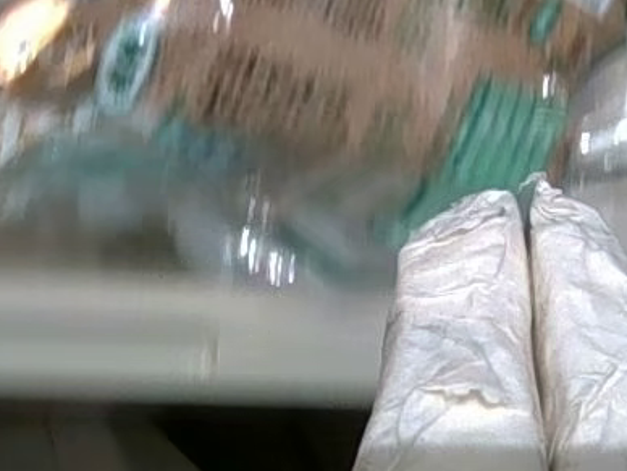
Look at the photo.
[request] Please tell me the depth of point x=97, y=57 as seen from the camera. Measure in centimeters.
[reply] 28.5 cm.
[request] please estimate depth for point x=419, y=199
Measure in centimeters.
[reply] 25.7 cm.
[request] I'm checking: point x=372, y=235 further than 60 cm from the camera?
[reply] Nope.
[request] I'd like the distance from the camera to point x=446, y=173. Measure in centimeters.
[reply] 26.3 cm.
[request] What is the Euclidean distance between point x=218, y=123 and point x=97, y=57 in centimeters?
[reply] 3.6 cm.
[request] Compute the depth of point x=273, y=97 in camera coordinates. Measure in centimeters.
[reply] 27.8 cm.
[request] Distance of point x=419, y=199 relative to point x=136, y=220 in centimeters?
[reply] 7.2 cm.
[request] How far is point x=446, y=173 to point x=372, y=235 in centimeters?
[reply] 3.1 cm.
